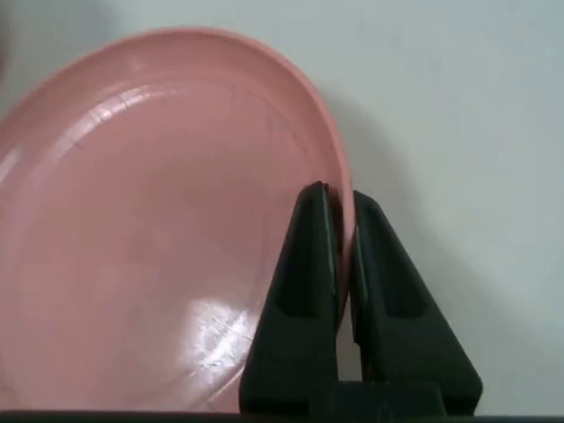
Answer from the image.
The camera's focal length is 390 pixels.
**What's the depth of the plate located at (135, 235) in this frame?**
about 6.4 inches

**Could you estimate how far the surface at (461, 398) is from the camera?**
about 2.5 inches

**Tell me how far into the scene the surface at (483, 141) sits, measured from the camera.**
about 7.2 inches

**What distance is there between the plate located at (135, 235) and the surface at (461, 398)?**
about 5.3 inches

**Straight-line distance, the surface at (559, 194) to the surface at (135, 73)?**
about 7.8 inches

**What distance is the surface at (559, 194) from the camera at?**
about 6.5 inches

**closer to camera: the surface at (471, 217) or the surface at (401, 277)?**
the surface at (401, 277)

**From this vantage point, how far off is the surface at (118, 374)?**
about 5.9 inches

